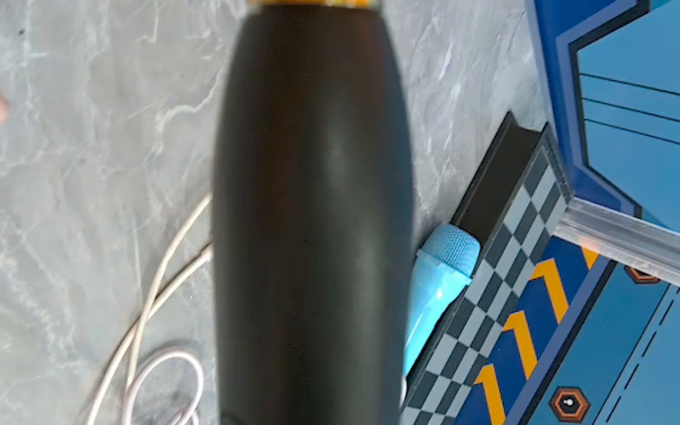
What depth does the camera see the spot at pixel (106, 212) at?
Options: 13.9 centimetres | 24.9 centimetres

24.9 centimetres

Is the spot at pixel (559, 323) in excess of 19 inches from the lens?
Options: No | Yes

Yes

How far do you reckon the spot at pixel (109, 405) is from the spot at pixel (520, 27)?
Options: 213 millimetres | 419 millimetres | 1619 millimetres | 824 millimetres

419 millimetres

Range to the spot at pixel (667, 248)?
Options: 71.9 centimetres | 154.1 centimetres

71.9 centimetres

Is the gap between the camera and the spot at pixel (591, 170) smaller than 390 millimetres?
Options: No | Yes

No

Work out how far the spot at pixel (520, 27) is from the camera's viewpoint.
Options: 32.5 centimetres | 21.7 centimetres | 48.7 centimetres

48.7 centimetres

